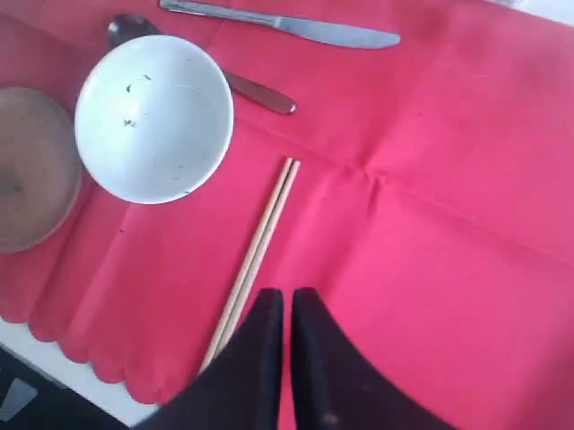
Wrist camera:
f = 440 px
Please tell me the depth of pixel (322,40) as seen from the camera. 37 cm
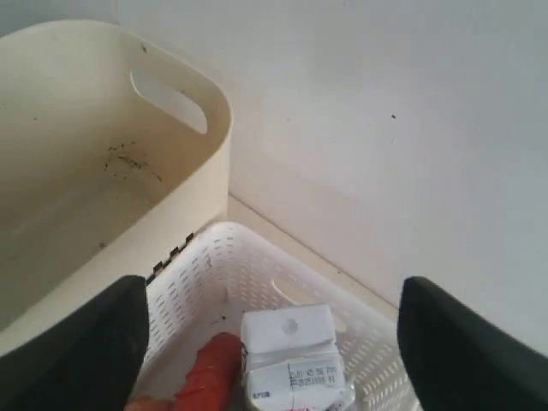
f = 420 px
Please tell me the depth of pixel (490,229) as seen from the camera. 22 cm
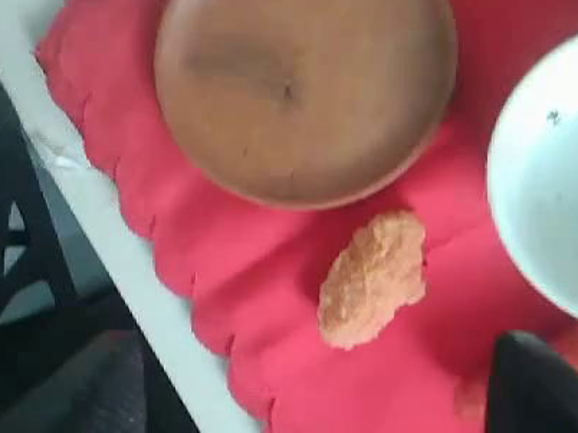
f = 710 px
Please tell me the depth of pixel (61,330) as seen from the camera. 52 cm
